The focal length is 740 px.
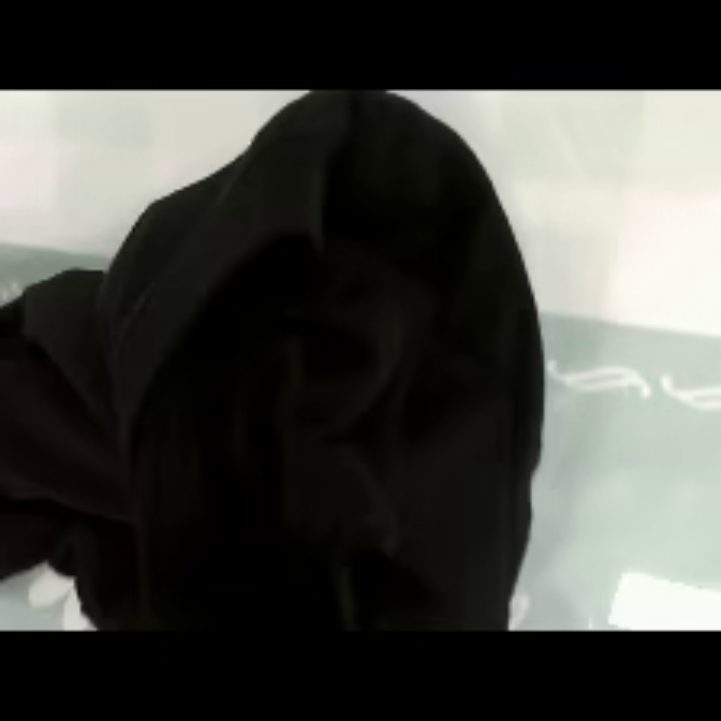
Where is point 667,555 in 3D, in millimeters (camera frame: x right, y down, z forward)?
(127, 55, 265)

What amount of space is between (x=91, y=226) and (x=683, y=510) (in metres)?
0.239

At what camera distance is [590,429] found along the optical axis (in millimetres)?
256

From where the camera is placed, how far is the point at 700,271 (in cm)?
22.6

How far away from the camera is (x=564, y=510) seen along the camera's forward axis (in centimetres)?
27.0

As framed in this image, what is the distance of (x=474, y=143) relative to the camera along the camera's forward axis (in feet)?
0.759

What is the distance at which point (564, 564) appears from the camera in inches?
11.00

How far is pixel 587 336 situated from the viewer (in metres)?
0.244

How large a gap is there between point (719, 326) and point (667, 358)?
0.017 metres

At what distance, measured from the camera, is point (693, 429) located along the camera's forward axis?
245 millimetres

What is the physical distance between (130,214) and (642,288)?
0.593 feet

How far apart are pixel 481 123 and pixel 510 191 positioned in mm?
23

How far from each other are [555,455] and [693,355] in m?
0.056

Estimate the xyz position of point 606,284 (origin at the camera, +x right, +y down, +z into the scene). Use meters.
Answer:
(0.094, -0.037, 0.236)

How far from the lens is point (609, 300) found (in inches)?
9.33

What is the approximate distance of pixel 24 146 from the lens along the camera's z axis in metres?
0.278

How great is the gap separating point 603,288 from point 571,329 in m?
0.017

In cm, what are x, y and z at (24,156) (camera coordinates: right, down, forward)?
(-10.9, -9.3, 27.9)
